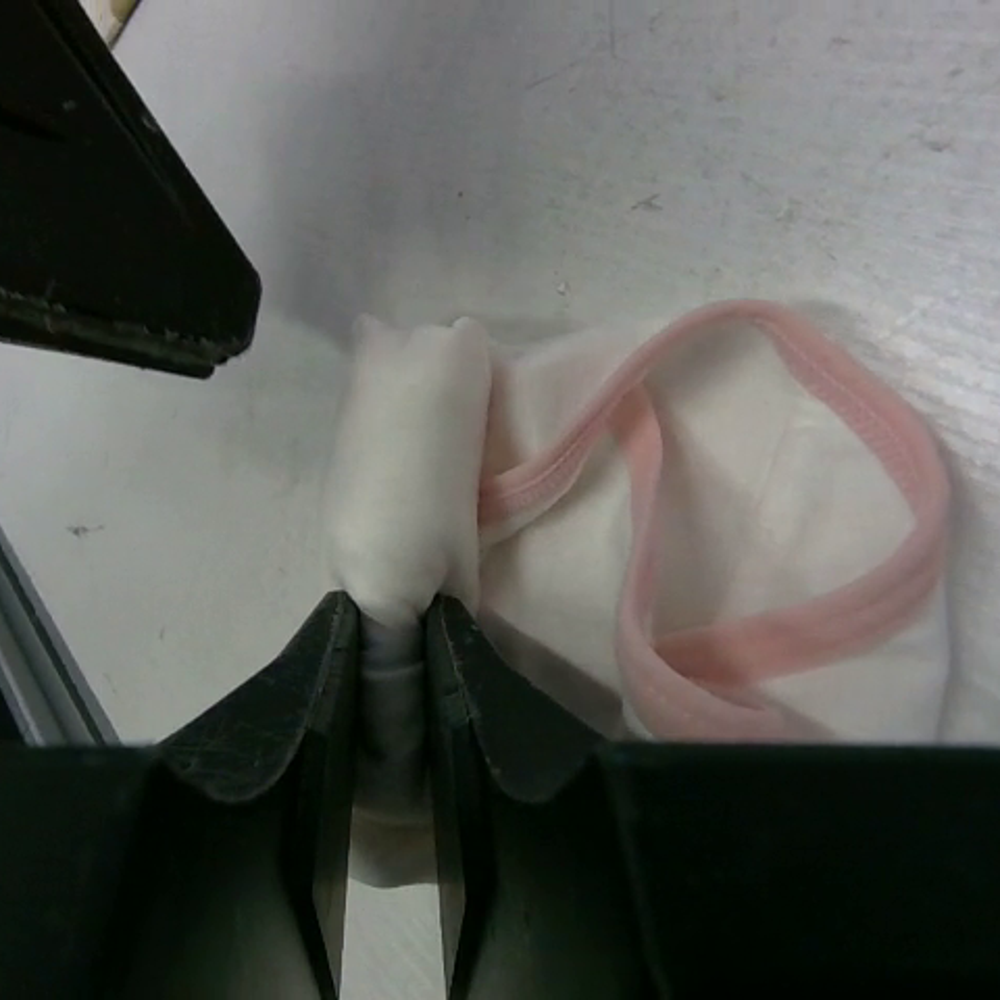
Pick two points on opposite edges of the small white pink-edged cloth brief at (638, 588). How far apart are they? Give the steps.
True size ≈ 8.2 cm
Opposite edges: (358, 602), (943, 573)
Apparent size = √((943 - 358)² + (602 - 573)²) = 586 px
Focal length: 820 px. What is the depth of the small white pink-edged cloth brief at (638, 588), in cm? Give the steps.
Depth = focal length × true size / apparent size = 820 × 8.2 / 586 = 11.5 cm
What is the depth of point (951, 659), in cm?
10.2
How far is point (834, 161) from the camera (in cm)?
11.8
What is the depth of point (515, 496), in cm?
14.0
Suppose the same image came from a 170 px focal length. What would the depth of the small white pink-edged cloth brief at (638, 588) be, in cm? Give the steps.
Depth = focal length × true size / apparent size = 170 × 8.2 / 586 = 2.4 cm
